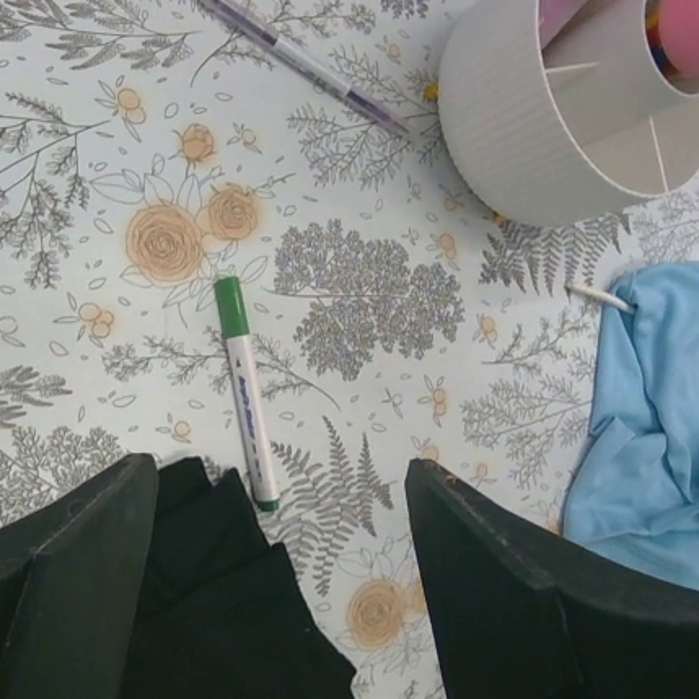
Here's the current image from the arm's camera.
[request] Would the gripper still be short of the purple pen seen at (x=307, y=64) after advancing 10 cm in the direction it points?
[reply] yes
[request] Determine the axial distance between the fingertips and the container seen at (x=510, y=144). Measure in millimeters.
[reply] Roughly 235 mm ahead of the tips.
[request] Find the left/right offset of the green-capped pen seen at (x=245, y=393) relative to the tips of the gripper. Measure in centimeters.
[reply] It comes to 2.0 cm to the left.
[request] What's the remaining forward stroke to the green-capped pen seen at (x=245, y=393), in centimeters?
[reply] Roughly 12.8 cm ahead of the tips.
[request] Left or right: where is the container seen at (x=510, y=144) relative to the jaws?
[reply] Pretty sure it's right.
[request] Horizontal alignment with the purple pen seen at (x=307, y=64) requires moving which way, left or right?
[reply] Confirmed: right.
